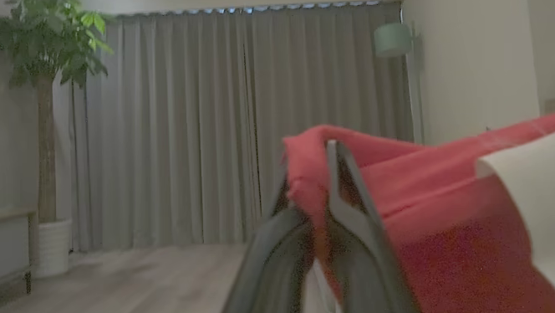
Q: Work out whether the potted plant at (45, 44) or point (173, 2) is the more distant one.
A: point (173, 2)
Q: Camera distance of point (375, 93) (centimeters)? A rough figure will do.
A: 343 centimeters
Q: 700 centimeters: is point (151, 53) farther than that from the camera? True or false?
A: false
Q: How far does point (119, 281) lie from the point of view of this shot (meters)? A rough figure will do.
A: 2.63 meters
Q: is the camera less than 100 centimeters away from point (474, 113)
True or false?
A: false
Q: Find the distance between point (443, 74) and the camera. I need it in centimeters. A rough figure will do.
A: 263 centimeters
